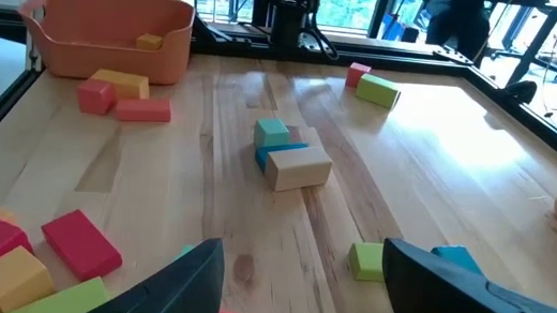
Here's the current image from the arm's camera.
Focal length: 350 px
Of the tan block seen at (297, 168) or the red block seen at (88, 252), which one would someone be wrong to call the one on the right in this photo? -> The red block
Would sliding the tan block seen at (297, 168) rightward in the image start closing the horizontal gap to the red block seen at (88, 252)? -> No
